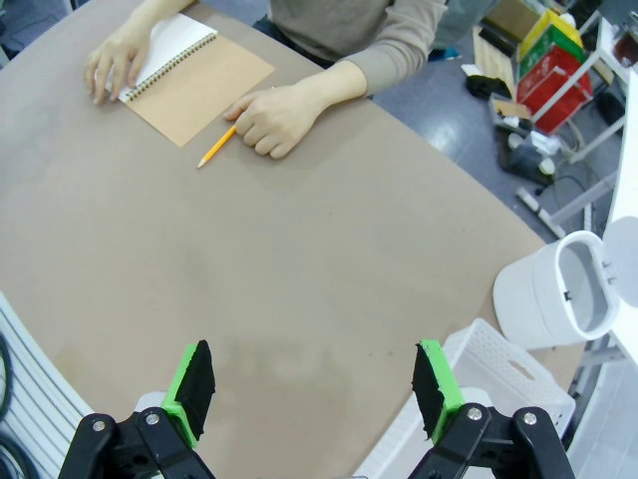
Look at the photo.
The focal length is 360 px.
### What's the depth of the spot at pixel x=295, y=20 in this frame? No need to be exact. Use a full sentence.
The spot at pixel x=295, y=20 appears at a camera distance of 26 in.

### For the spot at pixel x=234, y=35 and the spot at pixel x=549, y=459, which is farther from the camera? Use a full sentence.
Of the spot at pixel x=234, y=35 and the spot at pixel x=549, y=459, the one farther from the camera is the spot at pixel x=234, y=35.

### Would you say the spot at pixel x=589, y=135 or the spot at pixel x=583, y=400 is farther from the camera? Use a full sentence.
In this photo, of the spot at pixel x=589, y=135 and the spot at pixel x=583, y=400, the more distant one is the spot at pixel x=589, y=135.

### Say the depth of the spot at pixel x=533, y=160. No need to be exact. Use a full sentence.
The camera is separated from the spot at pixel x=533, y=160 by 64 in.

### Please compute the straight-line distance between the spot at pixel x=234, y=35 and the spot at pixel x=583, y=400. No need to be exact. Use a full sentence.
A string stretched from the spot at pixel x=234, y=35 to the spot at pixel x=583, y=400 would measure 80 in.

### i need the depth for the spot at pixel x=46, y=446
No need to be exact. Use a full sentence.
From the viewpoint of this photo, the spot at pixel x=46, y=446 is 17 in away.

